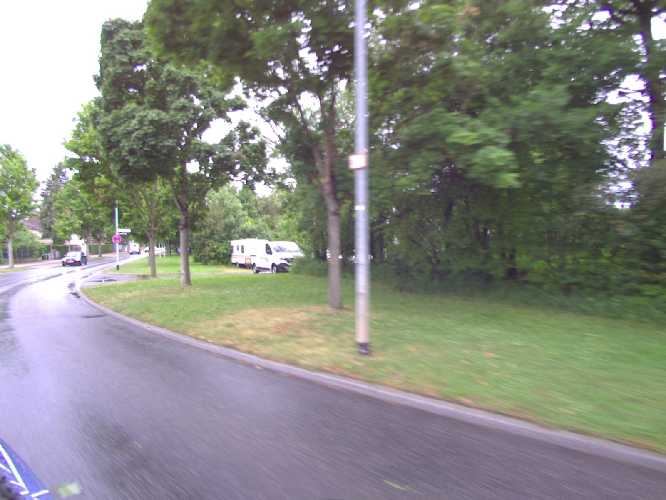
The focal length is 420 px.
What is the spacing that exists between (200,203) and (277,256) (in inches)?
274

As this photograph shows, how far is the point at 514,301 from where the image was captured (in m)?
10.2

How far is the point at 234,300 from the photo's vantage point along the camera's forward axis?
433 inches

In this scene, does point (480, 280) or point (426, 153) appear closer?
point (426, 153)

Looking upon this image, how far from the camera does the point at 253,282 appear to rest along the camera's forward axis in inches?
624

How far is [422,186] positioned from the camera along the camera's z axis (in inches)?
308

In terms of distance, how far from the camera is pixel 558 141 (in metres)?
9.57

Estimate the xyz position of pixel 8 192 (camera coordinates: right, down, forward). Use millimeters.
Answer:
(-27267, -4728, 35118)

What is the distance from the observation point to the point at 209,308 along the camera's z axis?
976 cm

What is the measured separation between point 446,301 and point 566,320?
318 centimetres

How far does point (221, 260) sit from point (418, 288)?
27.9 m

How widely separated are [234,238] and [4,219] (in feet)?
61.1

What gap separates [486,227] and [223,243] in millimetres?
29732

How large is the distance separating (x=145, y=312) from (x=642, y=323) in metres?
10.3

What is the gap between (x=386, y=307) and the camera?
9235mm

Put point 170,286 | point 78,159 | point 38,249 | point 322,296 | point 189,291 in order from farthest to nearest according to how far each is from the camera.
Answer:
point 38,249, point 78,159, point 170,286, point 189,291, point 322,296

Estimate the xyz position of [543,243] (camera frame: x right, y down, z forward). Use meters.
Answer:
(5.21, -0.16, 10.20)

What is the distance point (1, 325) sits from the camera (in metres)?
9.16

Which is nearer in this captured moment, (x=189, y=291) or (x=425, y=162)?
(x=425, y=162)

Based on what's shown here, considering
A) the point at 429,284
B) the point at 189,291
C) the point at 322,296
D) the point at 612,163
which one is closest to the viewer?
the point at 612,163

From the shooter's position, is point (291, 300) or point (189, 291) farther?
point (189, 291)

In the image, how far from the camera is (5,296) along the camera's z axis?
15.3 meters

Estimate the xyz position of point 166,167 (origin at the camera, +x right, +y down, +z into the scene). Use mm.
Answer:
(-5614, -2710, 14015)
